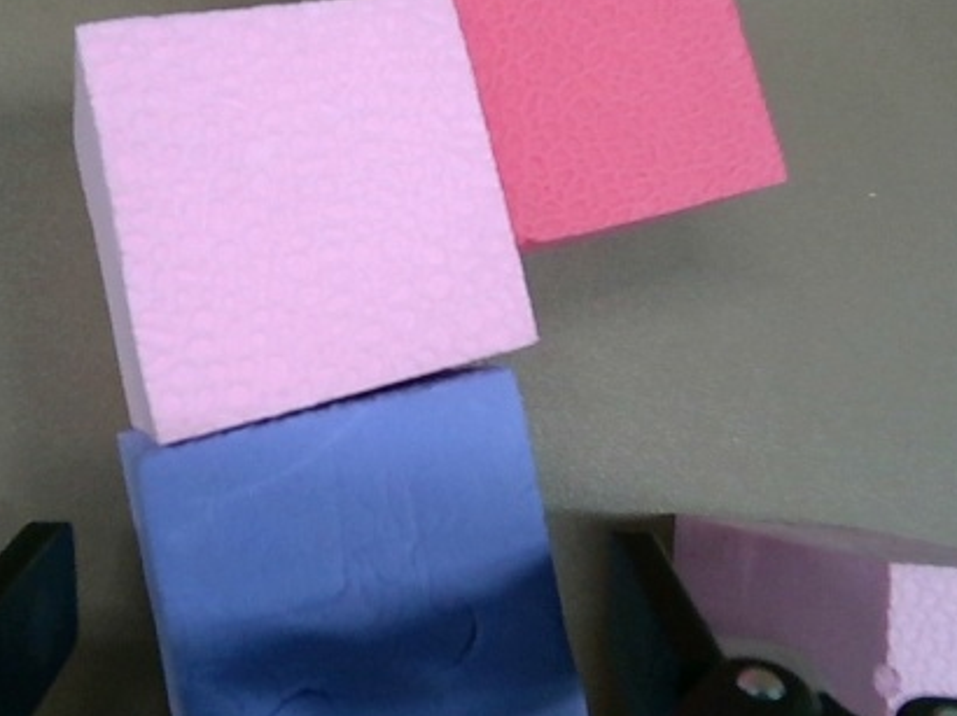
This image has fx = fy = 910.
- Please say if the pale pink block seen at column 897, row 621 is on the left or right of the tool. Reply in plain English.
- Right, as far as I can tell.
